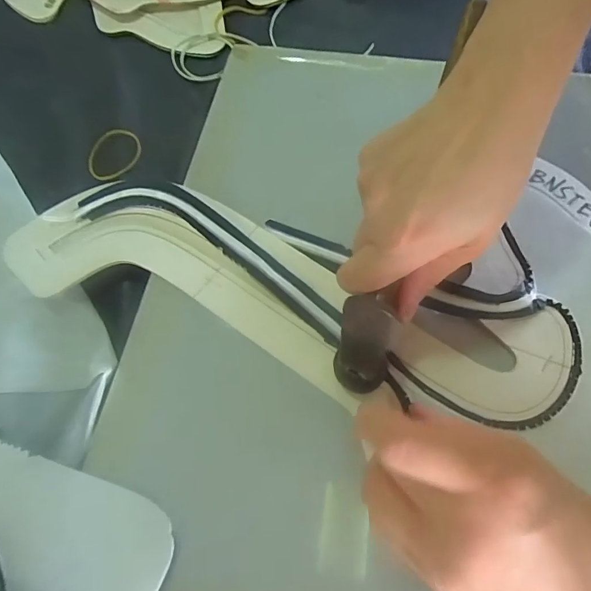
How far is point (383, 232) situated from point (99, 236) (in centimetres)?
20.6

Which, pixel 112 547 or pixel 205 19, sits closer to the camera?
pixel 112 547

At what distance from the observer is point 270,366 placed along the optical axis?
0.860ft

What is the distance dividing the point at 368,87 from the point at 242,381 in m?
0.25

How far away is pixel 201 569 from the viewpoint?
0.742 ft

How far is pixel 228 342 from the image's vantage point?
0.882 feet

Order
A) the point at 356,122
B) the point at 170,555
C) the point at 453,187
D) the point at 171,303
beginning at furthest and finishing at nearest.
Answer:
the point at 356,122 > the point at 171,303 > the point at 170,555 > the point at 453,187

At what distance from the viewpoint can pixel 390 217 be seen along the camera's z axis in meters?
0.20

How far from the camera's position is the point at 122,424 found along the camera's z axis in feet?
0.84

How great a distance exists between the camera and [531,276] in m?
0.25

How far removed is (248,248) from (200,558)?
0.576ft

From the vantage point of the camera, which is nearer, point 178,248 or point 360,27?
point 178,248

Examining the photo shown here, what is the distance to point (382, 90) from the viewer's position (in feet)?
1.14

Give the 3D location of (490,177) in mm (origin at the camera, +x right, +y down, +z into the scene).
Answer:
(88, -53, 190)

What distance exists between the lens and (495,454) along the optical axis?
15.5 cm

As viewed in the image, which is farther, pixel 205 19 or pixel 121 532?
pixel 205 19

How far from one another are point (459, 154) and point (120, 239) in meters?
0.23

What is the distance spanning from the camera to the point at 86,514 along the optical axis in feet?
0.81

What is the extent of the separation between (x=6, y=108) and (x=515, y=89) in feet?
1.32

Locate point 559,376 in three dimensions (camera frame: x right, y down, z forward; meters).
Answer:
(0.147, 0.045, 0.229)

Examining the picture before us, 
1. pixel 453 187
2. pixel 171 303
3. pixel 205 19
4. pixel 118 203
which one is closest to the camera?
pixel 453 187

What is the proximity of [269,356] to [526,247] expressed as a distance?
0.562 feet

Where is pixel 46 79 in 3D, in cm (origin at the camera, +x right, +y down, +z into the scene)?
(-21.1, -18.4, 39.7)
